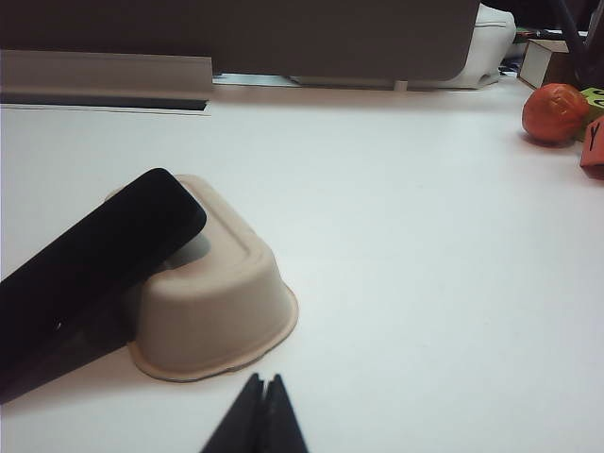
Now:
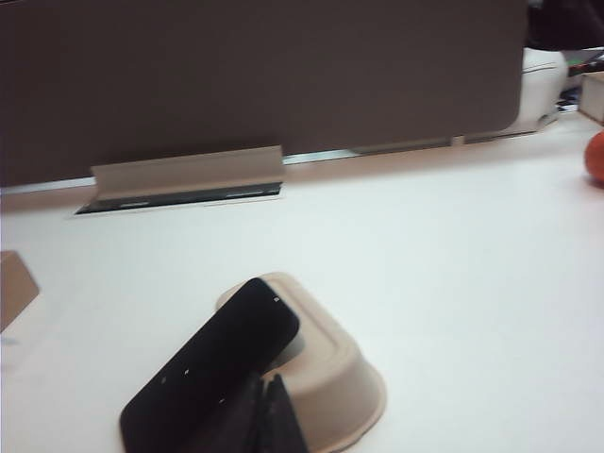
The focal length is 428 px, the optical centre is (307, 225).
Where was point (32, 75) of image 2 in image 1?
out of view
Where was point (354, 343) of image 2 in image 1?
[268, 250]
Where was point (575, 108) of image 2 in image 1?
[515, 74]
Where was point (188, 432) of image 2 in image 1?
[42, 335]
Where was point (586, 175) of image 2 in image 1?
[523, 131]
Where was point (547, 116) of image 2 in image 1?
[489, 76]
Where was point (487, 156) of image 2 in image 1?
[428, 104]
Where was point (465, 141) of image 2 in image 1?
[408, 87]
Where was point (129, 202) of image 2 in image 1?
[21, 97]
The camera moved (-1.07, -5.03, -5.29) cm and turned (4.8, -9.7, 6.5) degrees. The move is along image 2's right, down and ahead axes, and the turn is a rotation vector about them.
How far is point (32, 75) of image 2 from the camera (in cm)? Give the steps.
In image 1: out of view, so can't triangulate
Depth ≈ 76.3 cm
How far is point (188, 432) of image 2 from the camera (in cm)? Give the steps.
In image 1: (42, 335)
Lens distortion: small
With the camera's turn undone = (42, 335) rotated by (-4.8, 9.7, -6.5) degrees = (143, 387)
Parallax in x = 143 - 188 = -45 px
Pixels from centre = 143 - 307 = -164 px
Depth = (focal length × move right - pixels from centre × move ahead) / parallax = (428 × (-1.07) - (-164) × (-5.29)) / (-45) = (-457.96 - 867.56) / (-45) = -1325.52 / (-45) = 29.5 cm
